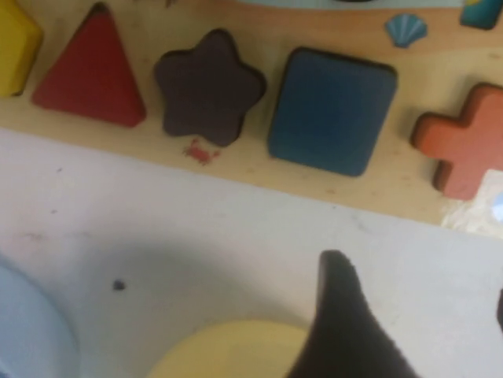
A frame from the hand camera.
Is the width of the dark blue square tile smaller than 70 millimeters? yep
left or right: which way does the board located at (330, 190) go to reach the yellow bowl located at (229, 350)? left
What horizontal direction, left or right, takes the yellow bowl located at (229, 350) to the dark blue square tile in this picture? right
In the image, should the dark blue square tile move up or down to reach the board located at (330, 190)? down
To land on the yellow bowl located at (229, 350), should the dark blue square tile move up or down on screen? down
